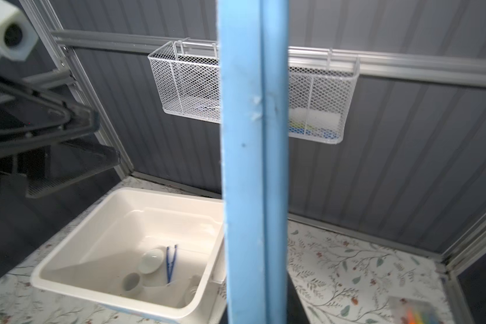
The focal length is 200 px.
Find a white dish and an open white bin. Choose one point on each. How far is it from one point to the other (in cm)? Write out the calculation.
White dish: pixel (152, 259), depth ≈ 54.3 cm
Open white bin: pixel (101, 297), depth ≈ 33.3 cm
Difference across the image ≈ 4.5 cm
Depth difference = 54.3 - 33.3 = 21.0 cm
Straight-line distance = sqrt(difference across the image^2 + depth difference^2) = sqrt(4.5^2 + 21.0^2) = 21.5 cm
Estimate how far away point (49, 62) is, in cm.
56.4
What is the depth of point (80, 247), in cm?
43.0
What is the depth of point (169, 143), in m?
0.694
